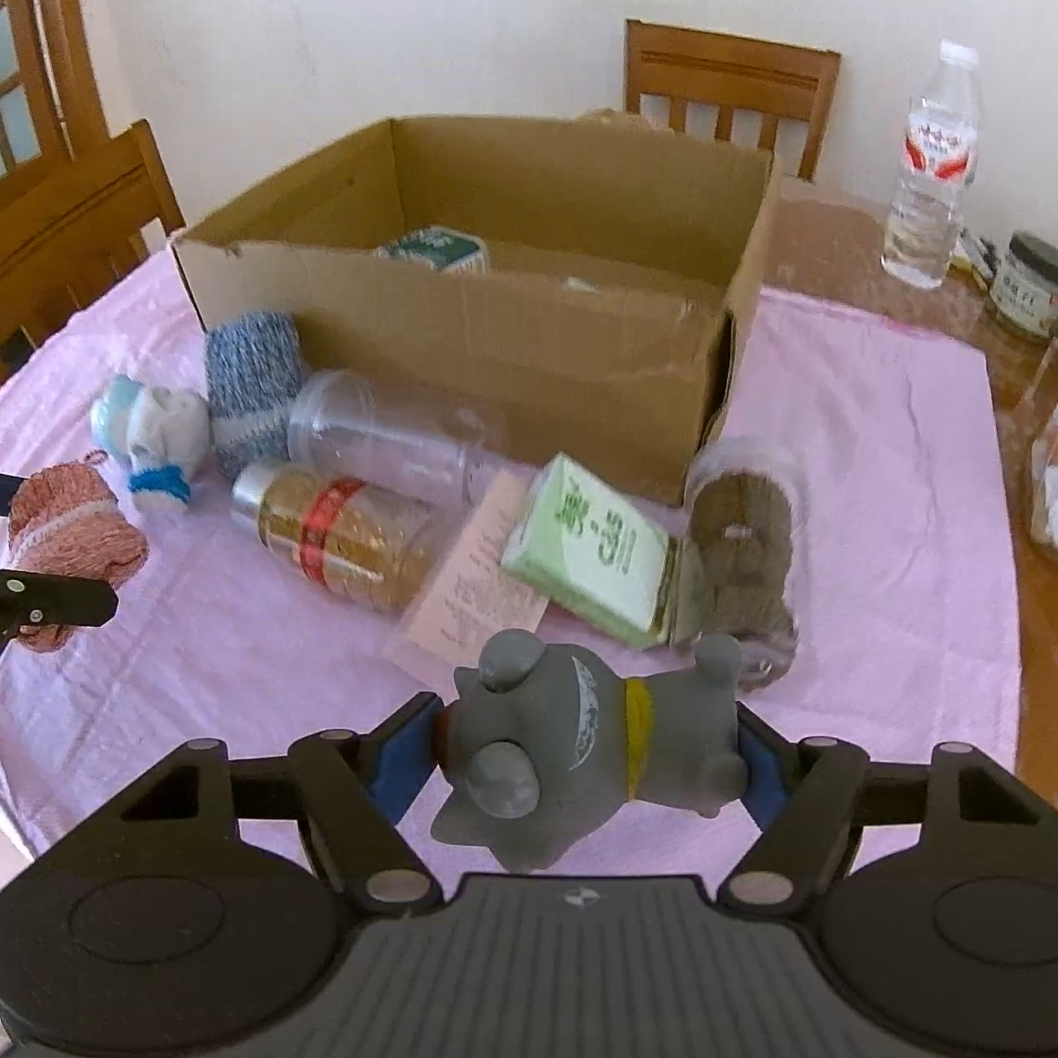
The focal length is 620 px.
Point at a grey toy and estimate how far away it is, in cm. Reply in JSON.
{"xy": [544, 743], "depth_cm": 10.7}
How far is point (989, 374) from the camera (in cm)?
35.1
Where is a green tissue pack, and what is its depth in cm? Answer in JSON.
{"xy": [581, 541], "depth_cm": 20.4}
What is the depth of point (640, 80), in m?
0.84
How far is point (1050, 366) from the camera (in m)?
0.37
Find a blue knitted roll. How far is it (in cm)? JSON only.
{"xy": [255, 370], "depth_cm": 23.4}
